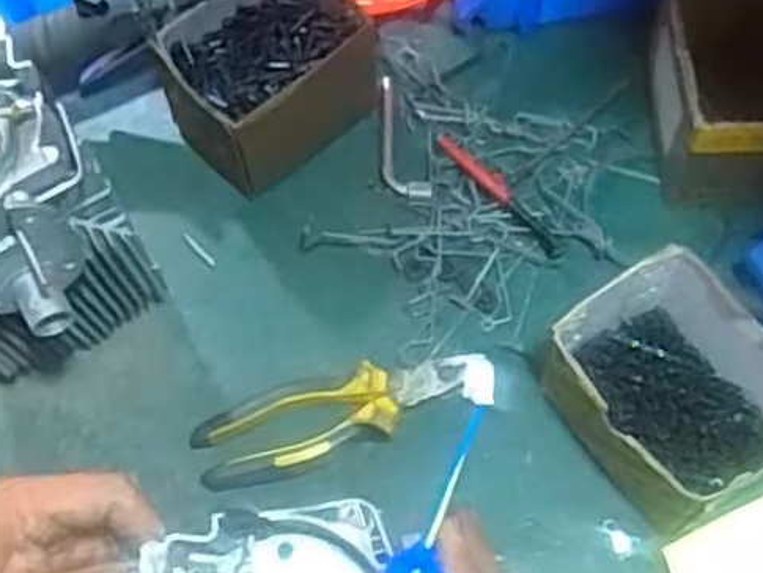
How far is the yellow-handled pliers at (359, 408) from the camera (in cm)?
65.7
